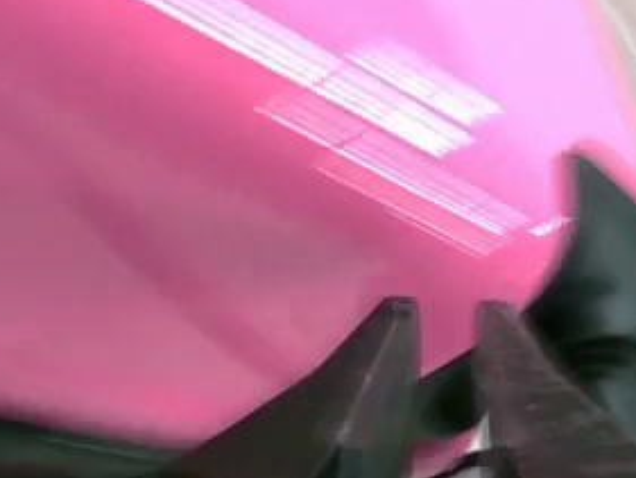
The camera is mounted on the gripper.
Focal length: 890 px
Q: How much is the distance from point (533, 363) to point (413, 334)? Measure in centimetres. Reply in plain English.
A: Point (533, 363) and point (413, 334) sit about 3.2 cm from each other.
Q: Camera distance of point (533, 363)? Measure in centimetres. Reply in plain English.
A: The camera sees point (533, 363) at a depth of 10.7 cm.
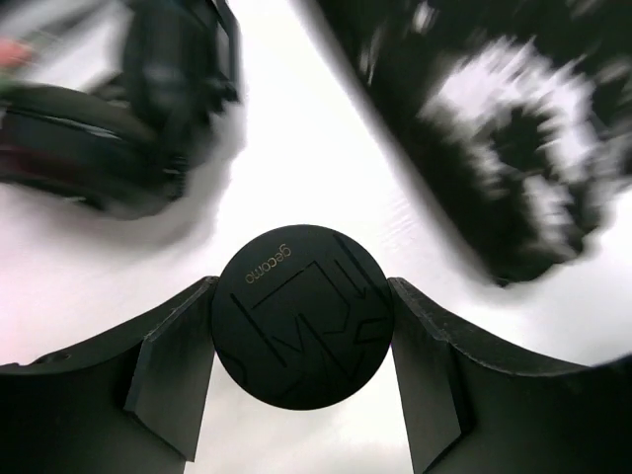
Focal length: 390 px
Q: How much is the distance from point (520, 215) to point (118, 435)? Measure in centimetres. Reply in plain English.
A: Point (520, 215) and point (118, 435) sit about 20.9 cm from each other.
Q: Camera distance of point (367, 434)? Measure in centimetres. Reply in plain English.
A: The camera sees point (367, 434) at a depth of 22.6 cm.
